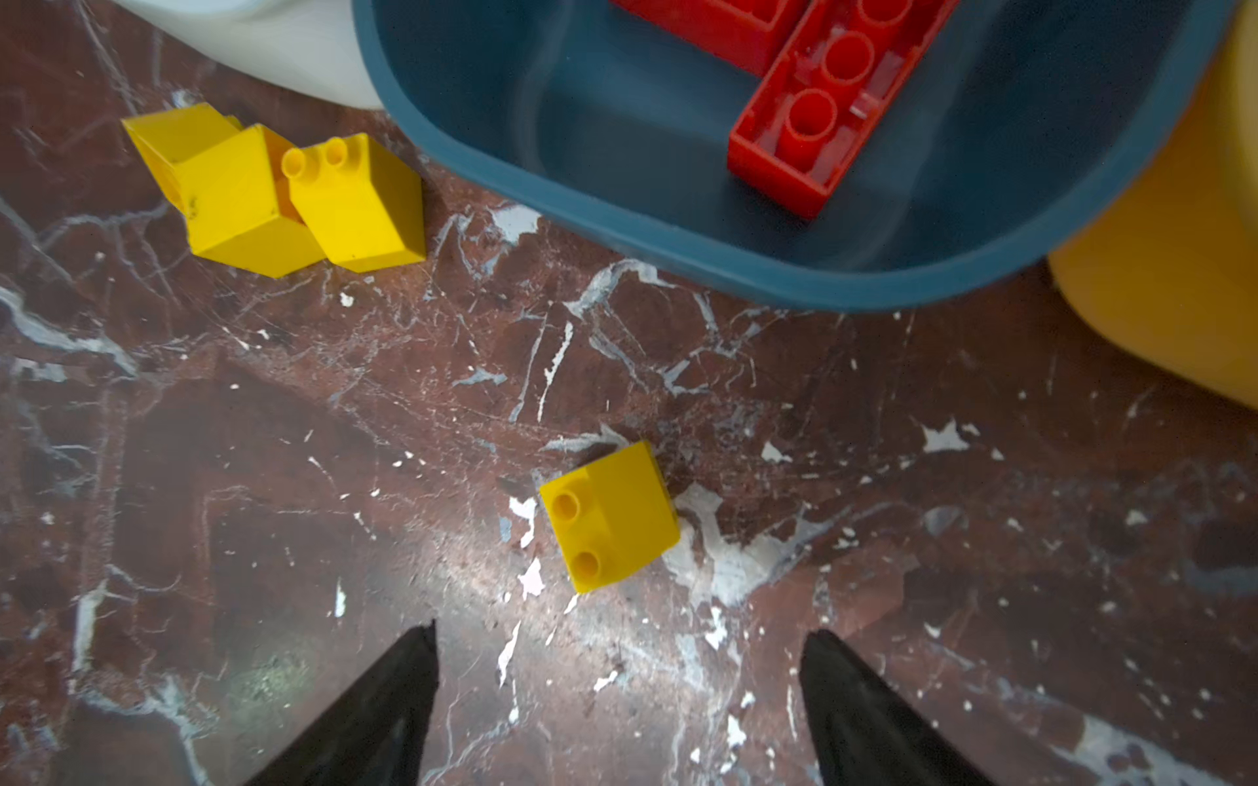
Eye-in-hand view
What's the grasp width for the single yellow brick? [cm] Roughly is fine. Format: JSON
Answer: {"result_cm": 4}
